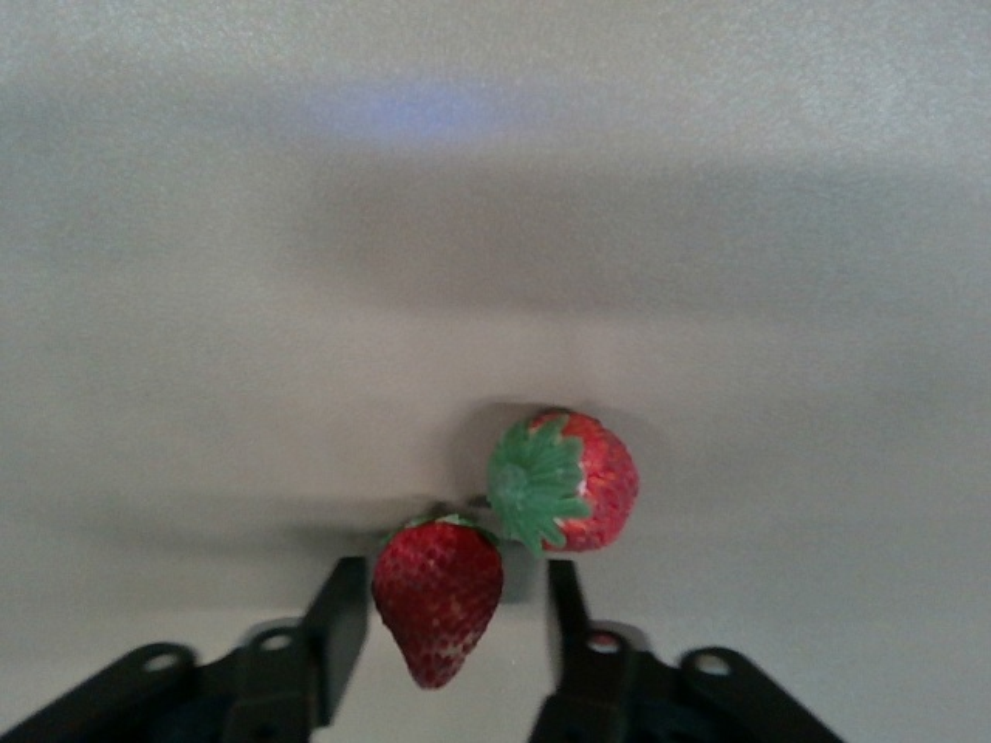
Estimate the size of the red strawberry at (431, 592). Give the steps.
Real size ≈ 3.2 cm
Opposite edges: (398, 646), (474, 526)
Size in pixels = sqrt((474 - 398)^2 + (646 - 526)^2) = 142 px
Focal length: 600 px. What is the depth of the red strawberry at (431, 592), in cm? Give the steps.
Depth = focal length * real size / size in pixels = 600 * 3.2 / 142 = 13.5 cm
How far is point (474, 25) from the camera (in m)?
0.112
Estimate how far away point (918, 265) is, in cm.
13.7
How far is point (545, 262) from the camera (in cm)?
13.1
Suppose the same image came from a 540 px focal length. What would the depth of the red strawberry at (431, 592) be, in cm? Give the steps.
Depth = focal length * real size / size in pixels = 540 * 3.2 / 142 = 12.2 cm
